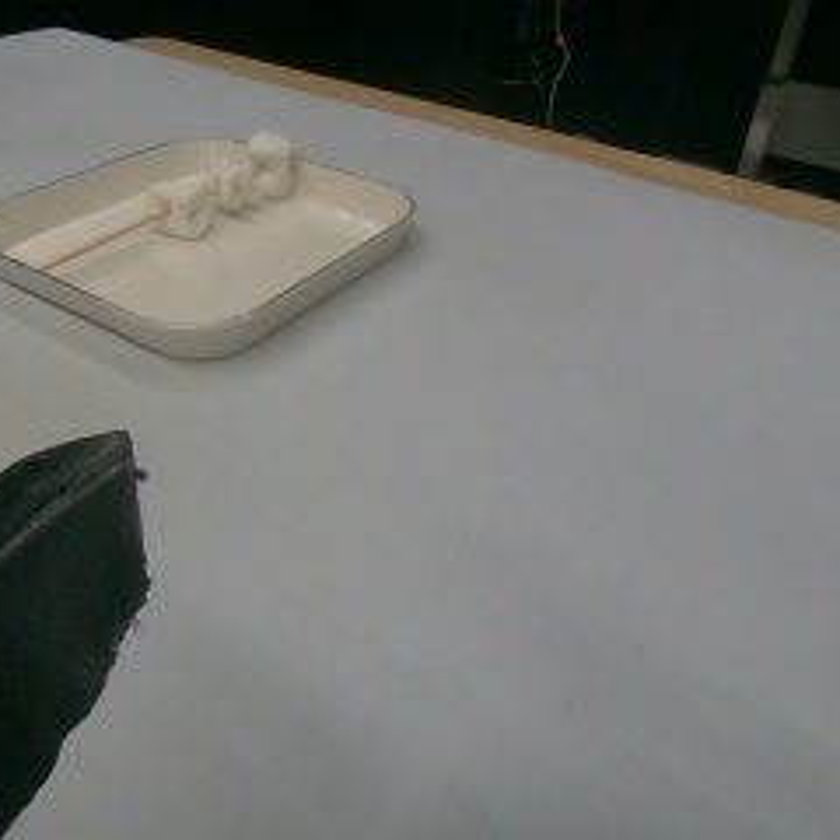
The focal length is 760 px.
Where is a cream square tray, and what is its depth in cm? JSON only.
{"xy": [201, 295], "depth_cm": 30.7}
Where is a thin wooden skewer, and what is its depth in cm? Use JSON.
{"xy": [96, 243], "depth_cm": 33.8}
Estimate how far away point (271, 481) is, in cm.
23.0
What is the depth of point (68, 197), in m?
0.35
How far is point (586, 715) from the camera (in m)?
0.18
